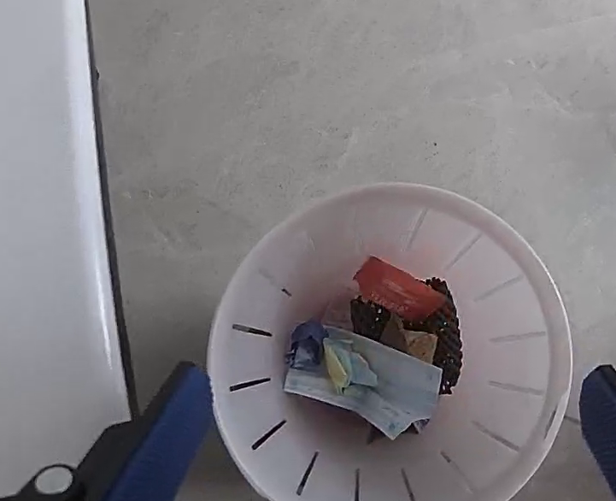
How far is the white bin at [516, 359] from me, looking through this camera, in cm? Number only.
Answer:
38.6
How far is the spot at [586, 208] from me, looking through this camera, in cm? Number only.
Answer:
85.3
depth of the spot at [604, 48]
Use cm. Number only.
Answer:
91.2
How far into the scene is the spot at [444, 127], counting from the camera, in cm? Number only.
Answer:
89.1
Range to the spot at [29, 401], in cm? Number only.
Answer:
12.9
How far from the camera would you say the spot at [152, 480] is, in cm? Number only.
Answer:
8.9
